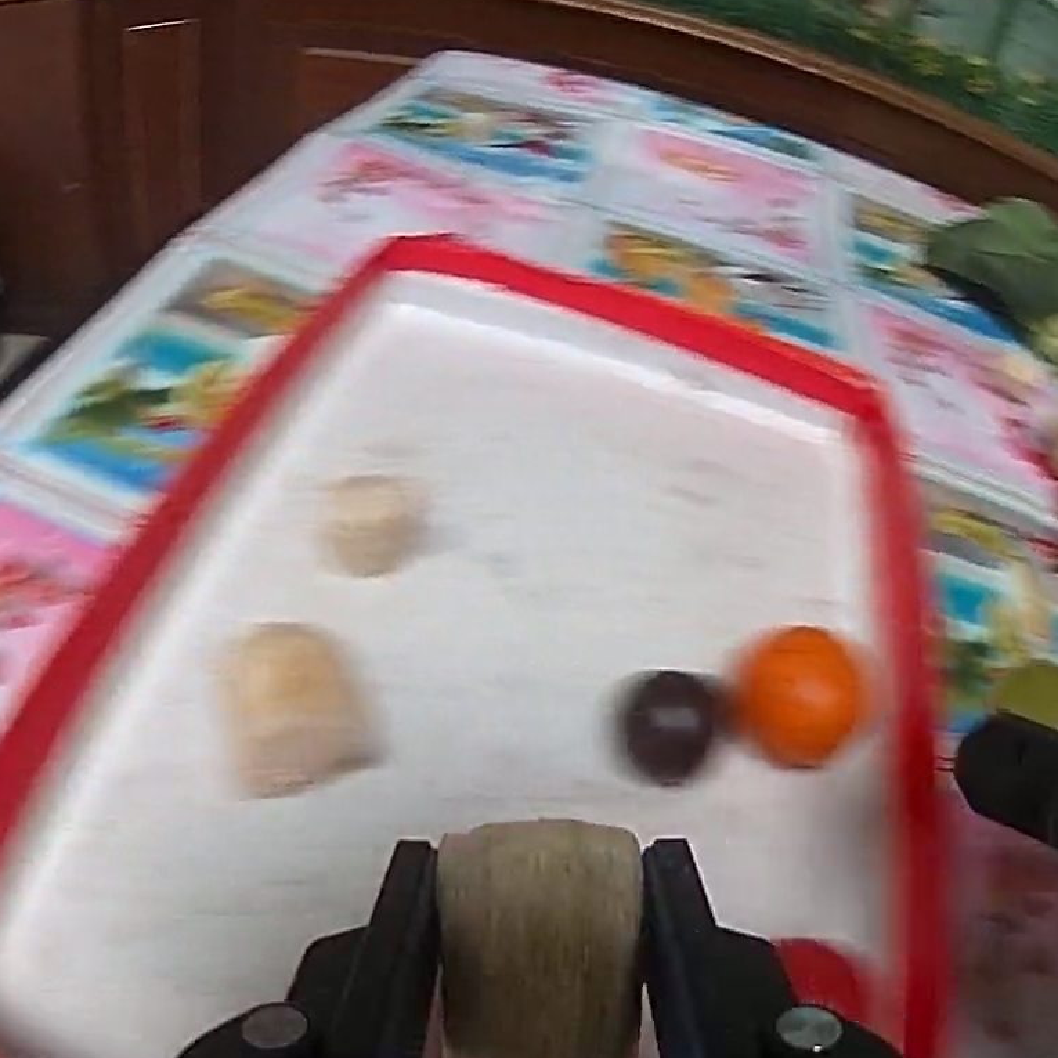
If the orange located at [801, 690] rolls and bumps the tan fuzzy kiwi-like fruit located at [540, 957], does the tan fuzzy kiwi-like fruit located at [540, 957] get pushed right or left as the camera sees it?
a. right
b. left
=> b
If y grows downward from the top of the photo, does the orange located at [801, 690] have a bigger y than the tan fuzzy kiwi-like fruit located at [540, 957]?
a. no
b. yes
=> a
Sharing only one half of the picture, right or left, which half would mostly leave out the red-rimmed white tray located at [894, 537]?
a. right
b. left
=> b
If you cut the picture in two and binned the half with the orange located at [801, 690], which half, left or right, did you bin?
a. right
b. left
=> a
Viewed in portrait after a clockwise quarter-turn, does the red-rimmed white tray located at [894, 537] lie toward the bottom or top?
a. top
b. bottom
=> b
